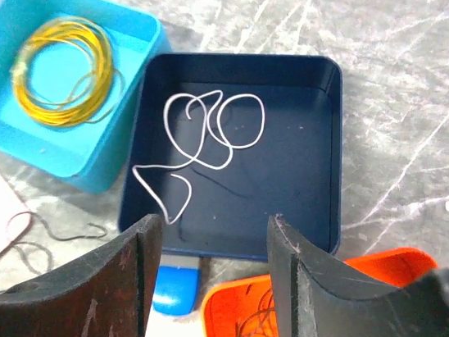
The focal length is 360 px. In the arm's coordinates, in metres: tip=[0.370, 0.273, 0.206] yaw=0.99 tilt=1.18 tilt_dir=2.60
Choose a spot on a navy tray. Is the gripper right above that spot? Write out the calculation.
Navy tray: at (280, 178)
Spot straight below the gripper: (237, 256)
Offset right in the picture: about 0.039 m
Offset up in the picture: about 0.081 m
Picture right, in the arm's axes = (cos(yaw), sin(yaw)) = (cos(0.99), sin(0.99)) = (0.549, 0.836)
Picture up, in the arm's axes = (-sin(yaw), cos(yaw)) = (-0.836, 0.549)
Move = offset right * picture right + offset up * picture up = 0.039 * (0.549, 0.836) + 0.081 * (-0.836, 0.549) = (-0.046, 0.077) m
New position = tip + move = (0.370, 0.273) + (-0.046, 0.077) = (0.324, 0.350) m
Length of the move = sqrt((-0.046)^2 + 0.077^2) = 0.090 m
Lined up (within 0.02 m)? 0.090 >= 0.02, so no
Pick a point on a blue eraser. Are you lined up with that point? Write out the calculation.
Blue eraser: at (179, 270)
Spot straight below the gripper: (237, 256)
Offset right in the picture: about -0.054 m
Offset up in the picture: about -0.008 m
Picture right, in the arm's axes = (cos(yaw), sin(yaw)) = (cos(0.99), sin(0.99)) = (0.549, 0.836)
Picture up, in the arm's axes = (-sin(yaw), cos(yaw)) = (-0.836, 0.549)
Move = offset right * picture right + offset up * picture up = -0.054 * (0.549, 0.836) + (-0.008) * (-0.836, 0.549) = (-0.023, -0.050) m
New position = tip + move = (0.370, 0.273) + (-0.023, -0.050) = (0.347, 0.223) m
Length of the move = sqrt((-0.023)^2 + (-0.050)^2) = 0.055 m
Lined up (within 0.02 m)? 0.055 >= 0.02, so no
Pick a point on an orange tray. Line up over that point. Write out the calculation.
Orange tray: at (396, 266)
Spot straight below the gripper: (237, 256)
Offset right in the picture: about 0.139 m
Offset up in the picture: about -0.004 m
Picture right, in the arm's axes = (cos(yaw), sin(yaw)) = (cos(0.99), sin(0.99)) = (0.549, 0.836)
Picture up, in the arm's axes = (-sin(yaw), cos(yaw)) = (-0.836, 0.549)
Move = offset right * picture right + offset up * picture up = 0.139 * (0.549, 0.836) + (-0.004) * (-0.836, 0.549) = (0.080, 0.114) m
New position = tip + move = (0.370, 0.273) + (0.080, 0.114) = (0.450, 0.387) m
Length of the move = sqrt(0.080^2 + 0.114^2) = 0.139 m
Lined up before the move (within 0.02 m)? 0.139 >= 0.02, so no
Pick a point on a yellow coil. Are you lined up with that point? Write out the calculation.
Yellow coil: at (72, 30)
Spot straight below the gripper: (237, 256)
Offset right in the picture: about -0.193 m
Offset up in the picture: about 0.260 m
Picture right, in the arm's axes = (cos(yaw), sin(yaw)) = (cos(0.99), sin(0.99)) = (0.549, 0.836)
Picture up, in the arm's axes = (-sin(yaw), cos(yaw)) = (-0.836, 0.549)
Move = offset right * picture right + offset up * picture up = -0.193 * (0.549, 0.836) + 0.260 * (-0.836, 0.549) = (-0.323, -0.019) m
New position = tip + move = (0.370, 0.273) + (-0.323, -0.019) = (0.047, 0.254) m
Length of the move = sqrt((-0.323)^2 + (-0.019)^2) = 0.324 m
Lined up (within 0.02 m)? 0.324 >= 0.02, so no
